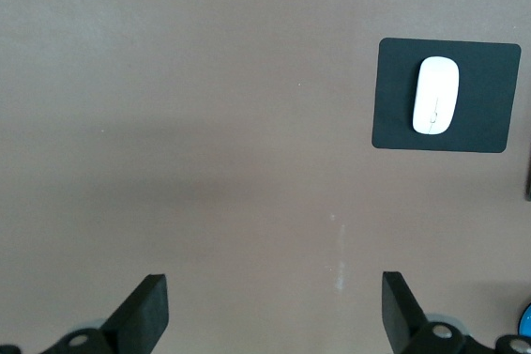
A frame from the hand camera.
[request] Which way is the white mouse @ (437, 91) from the gripper, left or right?
1) right
2) left
[reply] 1) right
[request] How far is the white mouse @ (437, 91) beyond where the jaws currently end, along the gripper axis?
1) 19.1 centimeters
2) 67.9 centimeters
3) 127.9 centimeters
4) 36.0 centimeters
[reply] 4) 36.0 centimeters
[request] For the white mouse @ (437, 91), give the up-or-down offset from the gripper's boresight in the wrist image.
1) up 10.3 centimeters
2) down 10.3 centimeters
[reply] 1) up 10.3 centimeters
